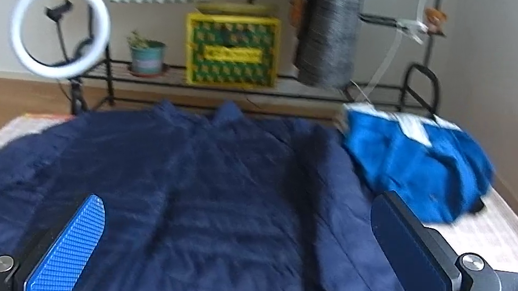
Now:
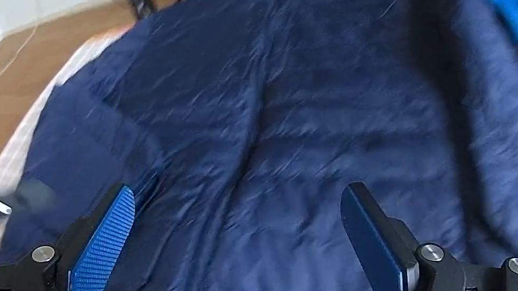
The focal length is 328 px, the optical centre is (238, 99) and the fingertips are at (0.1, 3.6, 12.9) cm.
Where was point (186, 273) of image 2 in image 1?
out of view
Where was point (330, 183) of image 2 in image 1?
[213, 258]
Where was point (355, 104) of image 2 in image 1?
[237, 213]
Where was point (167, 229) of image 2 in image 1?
[99, 266]
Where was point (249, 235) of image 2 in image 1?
[158, 279]
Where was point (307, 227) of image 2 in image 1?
[196, 279]
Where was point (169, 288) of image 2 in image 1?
out of view
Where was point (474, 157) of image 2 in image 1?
[316, 251]
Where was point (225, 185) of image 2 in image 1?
[141, 246]
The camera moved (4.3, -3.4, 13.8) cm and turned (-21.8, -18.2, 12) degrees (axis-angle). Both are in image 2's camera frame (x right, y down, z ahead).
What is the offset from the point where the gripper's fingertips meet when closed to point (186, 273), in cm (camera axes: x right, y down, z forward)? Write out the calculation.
Match in image 1: out of view, so can't triangulate
Estimated depth: about 21.1 cm
Right of the camera: about -3.8 cm
Down from the camera: about 12.6 cm
Offset = (right, down, depth) - fingertips = (-3.8, 12.6, 21.1) - (0.1, 3.6, 12.9) = (-3.9, 9.0, 8.2) cm
Would closing now pinch that exact spot? no
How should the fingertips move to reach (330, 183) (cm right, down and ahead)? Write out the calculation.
Match in image 1: (213, 258)
Lens distortion: too large to triangulate
Estimated depth: about 25.0 cm
Right of the camera: about 7.4 cm
Down from the camera: about 6.8 cm
Offset = (right, down, depth) - fingertips = (7.4, 6.8, 25.0) - (0.1, 3.6, 12.9) = (7.3, 3.2, 12.1) cm
Would closing now pinch that exact spot? no
